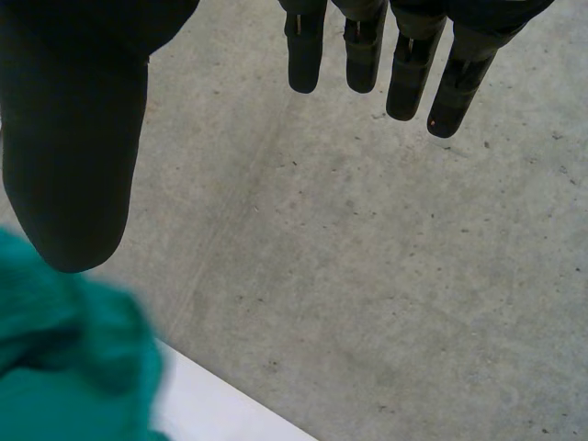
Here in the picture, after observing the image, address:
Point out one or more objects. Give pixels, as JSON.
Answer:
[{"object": "towel", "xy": [64, 368]}]

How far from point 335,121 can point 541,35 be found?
14.56 inches

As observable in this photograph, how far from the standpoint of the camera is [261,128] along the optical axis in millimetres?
701

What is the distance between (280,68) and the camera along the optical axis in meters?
0.700

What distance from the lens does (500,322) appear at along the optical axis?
23.47 inches

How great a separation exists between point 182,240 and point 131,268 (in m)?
0.126

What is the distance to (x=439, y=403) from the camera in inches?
23.93

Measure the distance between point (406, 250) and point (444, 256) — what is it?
2.49 inches

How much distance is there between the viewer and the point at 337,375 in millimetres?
644

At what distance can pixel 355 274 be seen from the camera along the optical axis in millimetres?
649

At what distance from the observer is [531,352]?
58.4 centimetres

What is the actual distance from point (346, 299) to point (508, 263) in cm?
27.6

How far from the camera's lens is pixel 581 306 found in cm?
57.1

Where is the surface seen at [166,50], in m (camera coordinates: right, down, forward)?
(-0.260, -0.352, 0.755)

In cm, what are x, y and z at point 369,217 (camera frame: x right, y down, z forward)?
(14.2, 0.0, 65.0)
